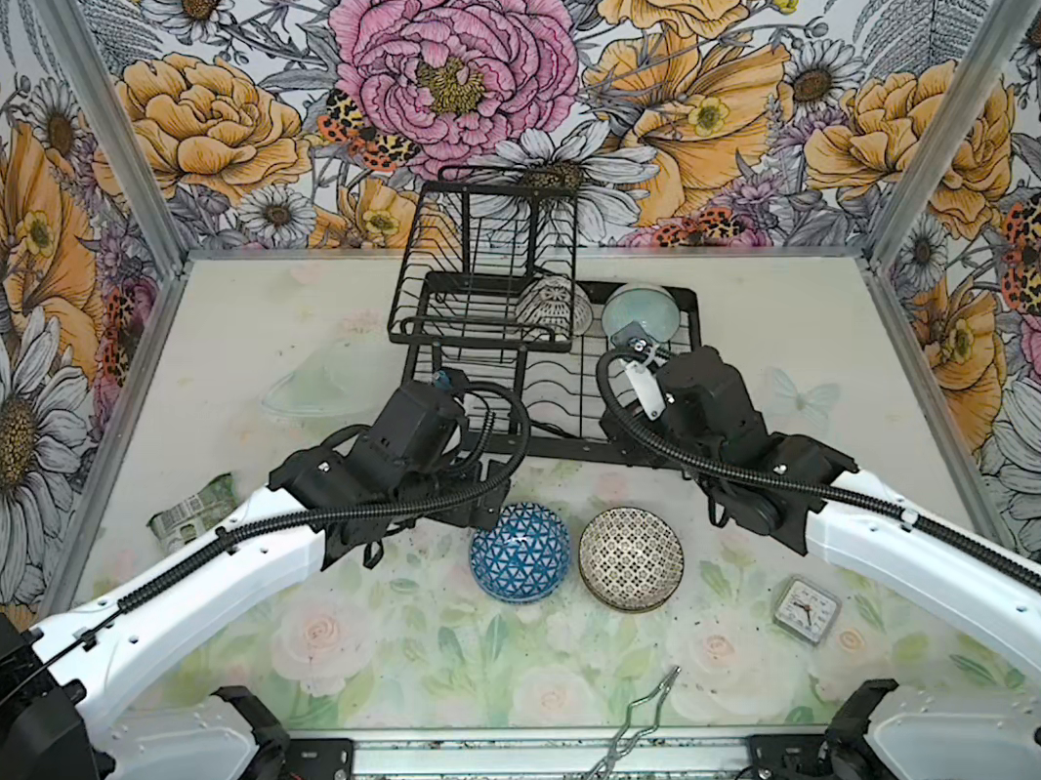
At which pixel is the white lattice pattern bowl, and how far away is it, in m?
(568, 310), 0.835 m
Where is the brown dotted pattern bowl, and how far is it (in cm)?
(632, 559), 87.6 cm
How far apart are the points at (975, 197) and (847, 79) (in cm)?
24.6
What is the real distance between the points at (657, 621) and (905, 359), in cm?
58.7
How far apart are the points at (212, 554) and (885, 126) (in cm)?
107.0
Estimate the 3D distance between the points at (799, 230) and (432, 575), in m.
0.837
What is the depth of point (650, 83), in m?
1.042
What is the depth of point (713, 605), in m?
0.873
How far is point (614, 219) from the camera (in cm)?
123.2
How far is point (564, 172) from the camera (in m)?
1.162
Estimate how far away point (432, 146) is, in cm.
112.5
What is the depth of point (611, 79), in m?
1.039
